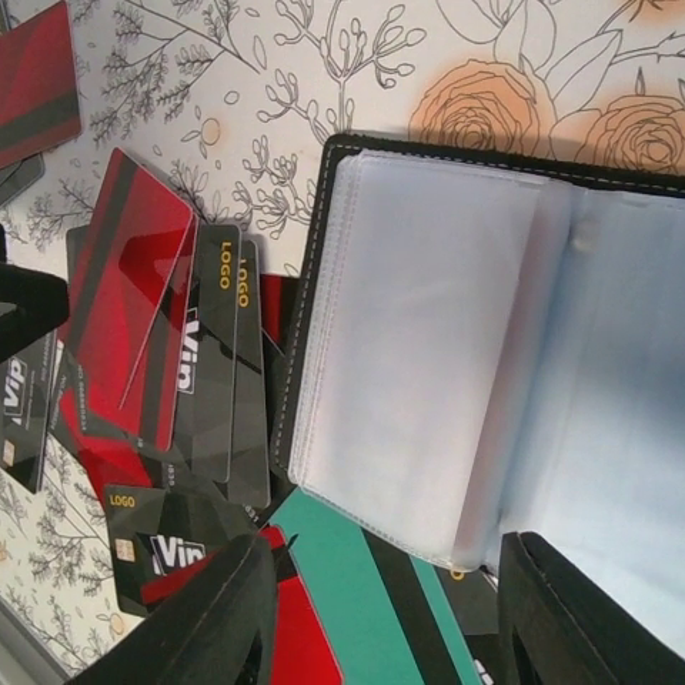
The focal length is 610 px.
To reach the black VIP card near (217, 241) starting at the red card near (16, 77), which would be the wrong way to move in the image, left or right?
left
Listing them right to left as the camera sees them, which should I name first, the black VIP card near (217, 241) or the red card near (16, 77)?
the black VIP card
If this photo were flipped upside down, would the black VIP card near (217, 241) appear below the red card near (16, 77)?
no
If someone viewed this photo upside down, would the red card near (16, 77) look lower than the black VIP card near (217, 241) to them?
yes
